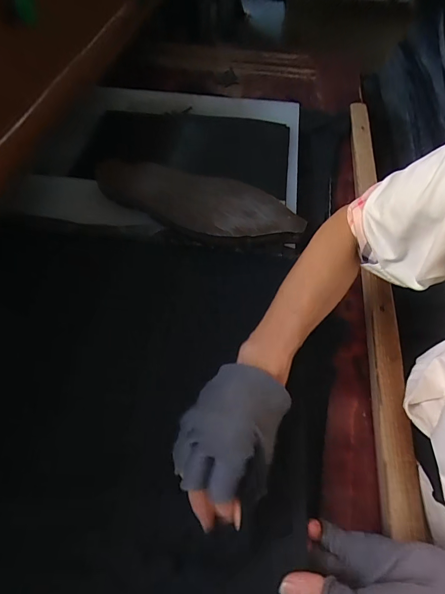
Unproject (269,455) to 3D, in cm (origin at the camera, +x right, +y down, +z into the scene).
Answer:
(3.7, 12.4, 28.0)

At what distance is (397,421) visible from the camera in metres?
0.388

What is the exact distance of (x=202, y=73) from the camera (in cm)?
78.7

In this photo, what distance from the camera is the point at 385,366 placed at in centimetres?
42.2

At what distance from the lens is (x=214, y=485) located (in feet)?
0.853

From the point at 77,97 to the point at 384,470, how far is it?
753 mm

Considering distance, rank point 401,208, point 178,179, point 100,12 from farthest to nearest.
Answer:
point 100,12 → point 178,179 → point 401,208

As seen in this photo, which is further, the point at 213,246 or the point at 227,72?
the point at 227,72

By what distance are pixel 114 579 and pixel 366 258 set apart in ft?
1.149

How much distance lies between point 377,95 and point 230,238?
46.31 inches

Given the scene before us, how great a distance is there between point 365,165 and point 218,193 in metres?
0.335

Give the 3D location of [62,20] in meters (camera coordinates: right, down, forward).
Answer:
(-0.390, -0.672, 0.869)

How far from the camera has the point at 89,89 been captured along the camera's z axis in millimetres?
650

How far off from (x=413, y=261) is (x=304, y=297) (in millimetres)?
104

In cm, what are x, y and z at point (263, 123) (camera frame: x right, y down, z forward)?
(7.5, -32.2, 66.1)

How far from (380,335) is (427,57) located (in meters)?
1.210

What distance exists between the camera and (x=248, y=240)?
450mm

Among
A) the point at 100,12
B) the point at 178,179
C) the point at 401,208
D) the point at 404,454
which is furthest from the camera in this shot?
the point at 100,12

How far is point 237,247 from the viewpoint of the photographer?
1.485ft

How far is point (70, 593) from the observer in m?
0.267

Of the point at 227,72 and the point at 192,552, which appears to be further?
the point at 227,72

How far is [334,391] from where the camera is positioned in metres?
0.423

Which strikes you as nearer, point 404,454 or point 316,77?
point 404,454
